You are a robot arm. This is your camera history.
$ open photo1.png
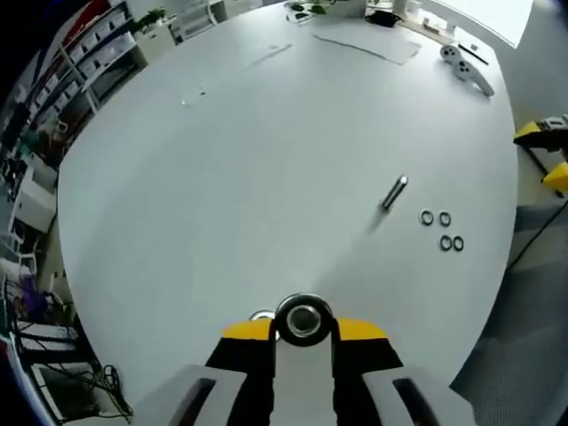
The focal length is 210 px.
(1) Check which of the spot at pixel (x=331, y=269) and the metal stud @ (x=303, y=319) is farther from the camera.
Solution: The spot at pixel (x=331, y=269)
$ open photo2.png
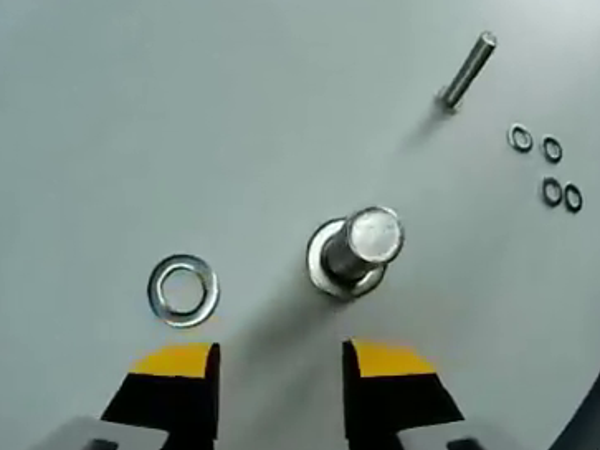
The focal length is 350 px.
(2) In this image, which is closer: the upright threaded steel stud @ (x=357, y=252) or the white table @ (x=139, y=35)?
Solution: The upright threaded steel stud
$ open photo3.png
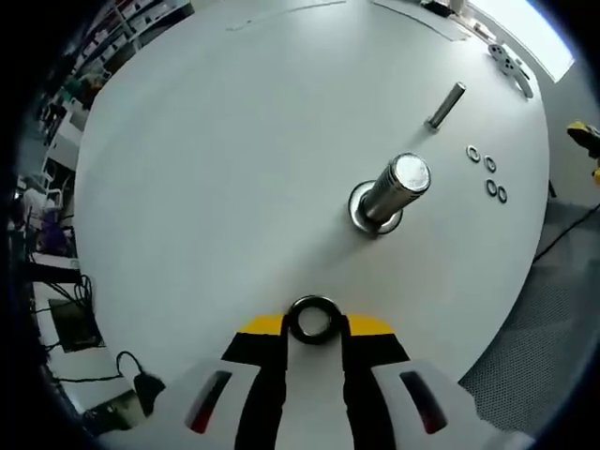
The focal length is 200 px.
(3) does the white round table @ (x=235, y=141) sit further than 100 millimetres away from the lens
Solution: Yes
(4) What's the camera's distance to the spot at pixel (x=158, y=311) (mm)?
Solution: About 125 millimetres
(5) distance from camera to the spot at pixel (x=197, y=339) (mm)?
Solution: About 121 millimetres
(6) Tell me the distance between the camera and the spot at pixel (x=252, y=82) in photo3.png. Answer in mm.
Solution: About 163 millimetres
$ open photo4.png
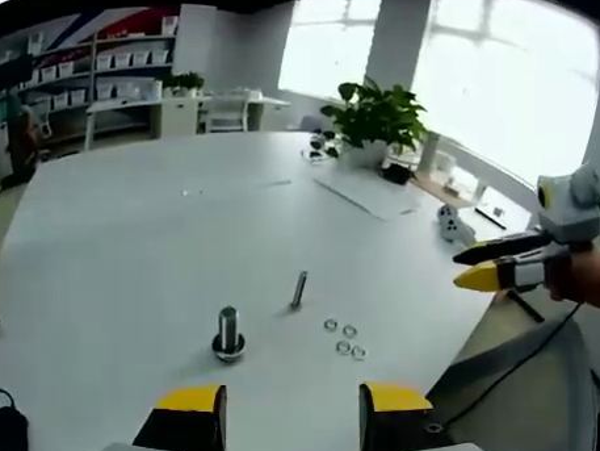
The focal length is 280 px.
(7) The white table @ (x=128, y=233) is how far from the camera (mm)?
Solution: About 430 millimetres
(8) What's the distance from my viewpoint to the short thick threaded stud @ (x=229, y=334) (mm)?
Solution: About 252 millimetres
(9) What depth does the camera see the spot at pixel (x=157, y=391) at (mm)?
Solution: About 215 millimetres
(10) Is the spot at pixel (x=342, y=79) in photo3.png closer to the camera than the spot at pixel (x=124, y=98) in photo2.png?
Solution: Yes
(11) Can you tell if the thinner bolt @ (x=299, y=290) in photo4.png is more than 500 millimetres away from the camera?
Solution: No
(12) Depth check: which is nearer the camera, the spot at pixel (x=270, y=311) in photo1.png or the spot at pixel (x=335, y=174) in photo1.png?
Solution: The spot at pixel (x=270, y=311) in photo1.png
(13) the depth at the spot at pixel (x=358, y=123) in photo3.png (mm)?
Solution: About 149 millimetres
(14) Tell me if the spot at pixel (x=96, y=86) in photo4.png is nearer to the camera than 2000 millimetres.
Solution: No
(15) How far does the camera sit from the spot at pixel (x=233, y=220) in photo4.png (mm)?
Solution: About 528 millimetres
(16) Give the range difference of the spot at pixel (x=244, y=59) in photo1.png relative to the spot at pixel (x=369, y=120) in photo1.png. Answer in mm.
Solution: About 127 millimetres
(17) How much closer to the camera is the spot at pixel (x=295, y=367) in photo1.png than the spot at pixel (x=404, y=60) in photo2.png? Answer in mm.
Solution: 29 millimetres
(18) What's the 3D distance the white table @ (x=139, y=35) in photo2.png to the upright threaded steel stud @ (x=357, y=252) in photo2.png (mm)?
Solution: About 212 millimetres
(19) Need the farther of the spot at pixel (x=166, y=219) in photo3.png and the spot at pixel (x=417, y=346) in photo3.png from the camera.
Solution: The spot at pixel (x=166, y=219) in photo3.png
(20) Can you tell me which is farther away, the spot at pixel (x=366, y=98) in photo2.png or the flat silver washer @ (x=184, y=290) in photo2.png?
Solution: The spot at pixel (x=366, y=98) in photo2.png
